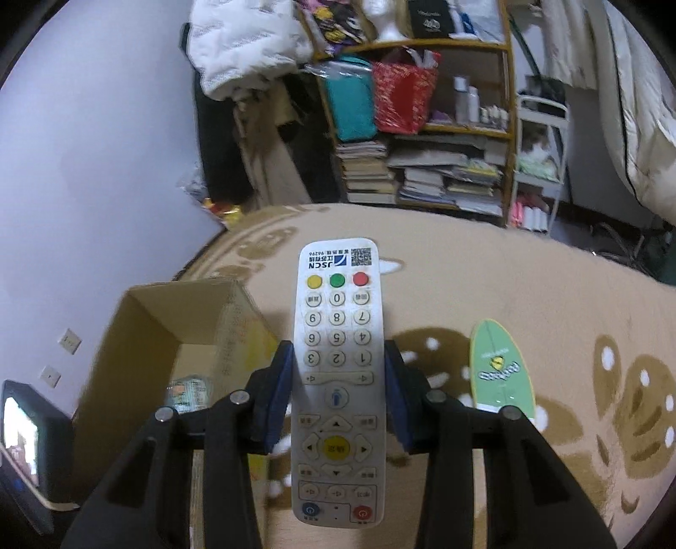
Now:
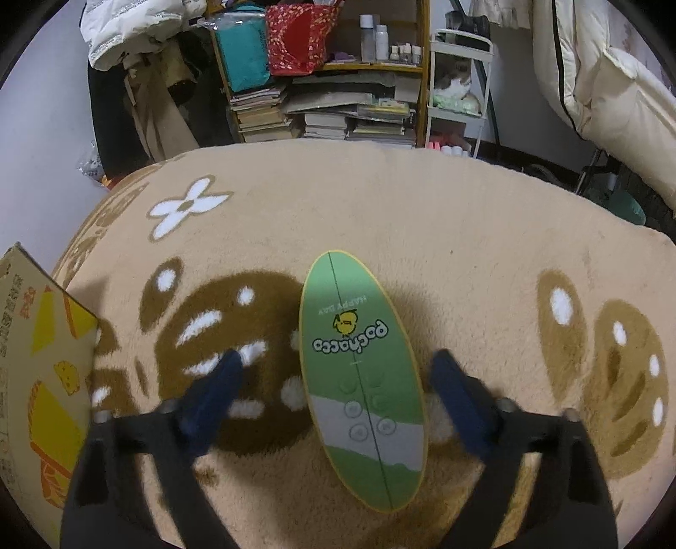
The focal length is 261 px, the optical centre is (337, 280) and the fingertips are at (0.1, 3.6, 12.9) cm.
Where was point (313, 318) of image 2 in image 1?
[479, 359]
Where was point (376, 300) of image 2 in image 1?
[513, 351]
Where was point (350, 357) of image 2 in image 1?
[500, 382]
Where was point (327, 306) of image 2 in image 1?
[486, 353]
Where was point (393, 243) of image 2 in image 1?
[515, 313]
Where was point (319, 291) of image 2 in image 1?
[481, 343]
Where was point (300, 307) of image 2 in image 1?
[470, 352]
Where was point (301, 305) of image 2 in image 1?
[471, 351]
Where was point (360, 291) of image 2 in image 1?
[504, 345]
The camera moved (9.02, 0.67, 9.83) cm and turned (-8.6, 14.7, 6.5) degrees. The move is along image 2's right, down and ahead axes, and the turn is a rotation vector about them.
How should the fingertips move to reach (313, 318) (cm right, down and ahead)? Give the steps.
Same point in image 1: (479, 359)
Lens distortion: too large to triangulate
Depth by eye ≈ 13.9 cm
Right of the camera = (x − centre x) × depth / focal length = (313 − 337) × 13.9 / 261 = -1.3 cm
Down from the camera = (y − centre y) × depth / focal length = (318 − 280) × 13.9 / 261 = 2.0 cm
From the fingertips = (right, down, depth) − fingertips = (-1.3, 2.0, 13.9) − (0.1, 3.6, 12.9) = (-1.4, -1.6, 1.0) cm
Between the fingers? maybe
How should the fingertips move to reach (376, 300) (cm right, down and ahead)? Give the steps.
Same point in image 1: (513, 351)
Lens distortion: too large to triangulate
Depth by eye ≈ 13.7 cm
Right of the camera = (x − centre x) × depth / focal length = (376 − 337) × 13.7 / 261 = 2.0 cm
Down from the camera = (y − centre y) × depth / focal length = (300 − 280) × 13.7 / 261 = 1.0 cm
From the fingertips = (right, down, depth) − fingertips = (2.0, 1.0, 13.7) − (0.1, 3.6, 12.9) = (1.9, -2.6, 0.8) cm
Between the fingers? no
